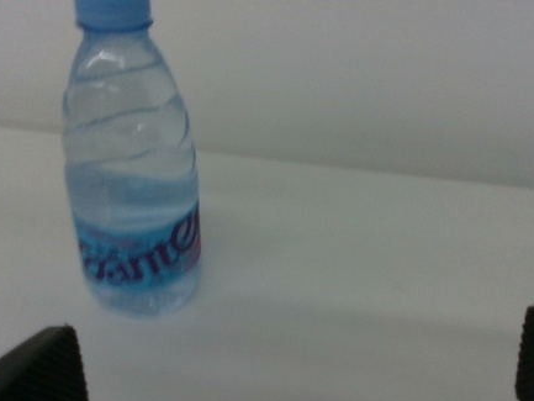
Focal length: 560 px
To aim at the bottle, where should the TCP go, across and up or down? Report lengths in cm. Digits only. Count left and down as positive. -> 7.6, -0.5
gripper pushed 10 cm where it points... still short of the bottle? Write 1 for yes and 0 for no. -> 1
